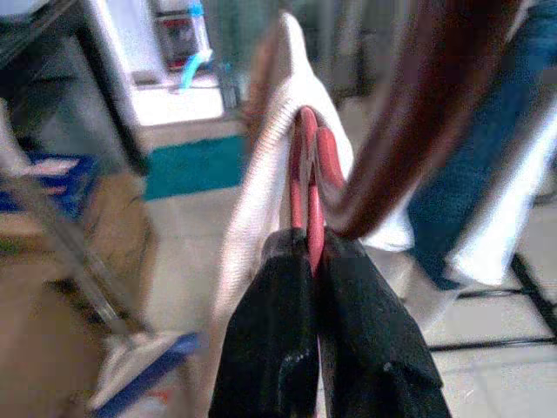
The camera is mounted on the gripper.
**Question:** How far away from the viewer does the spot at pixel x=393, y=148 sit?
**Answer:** 6.6 cm.

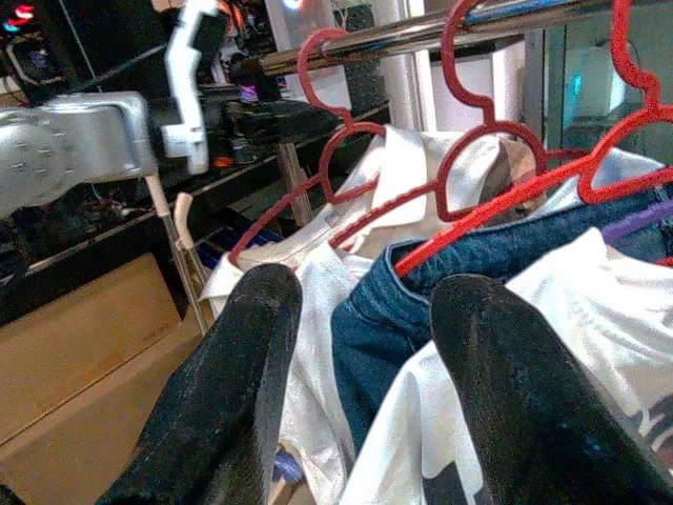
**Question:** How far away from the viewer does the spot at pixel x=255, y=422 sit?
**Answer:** 6.1 cm.

